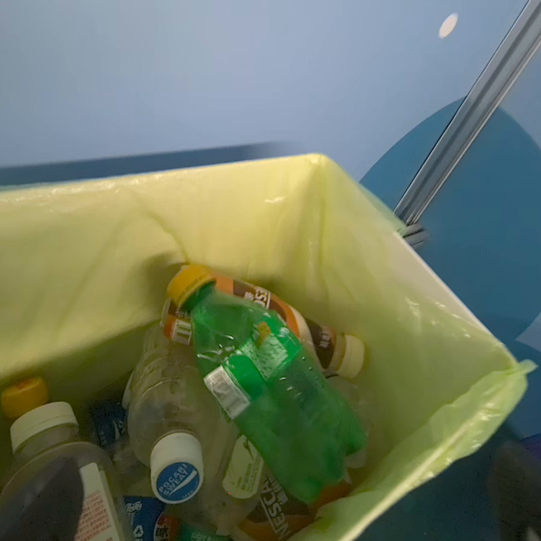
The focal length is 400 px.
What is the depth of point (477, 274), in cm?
66.1
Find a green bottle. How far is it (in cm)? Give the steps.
Pixel: (266, 383)
Endpoints: (181, 270), (340, 479)
Apparent span = √((340 − 181)² + (479 − 270)²) = 263 px
Real span ≈ 16.6 cm
Depth = focal length × real span ÷ apparent span = 400 × 16.6 ÷ 263 = 25.2 cm
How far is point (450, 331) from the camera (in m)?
0.26
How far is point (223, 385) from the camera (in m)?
0.25
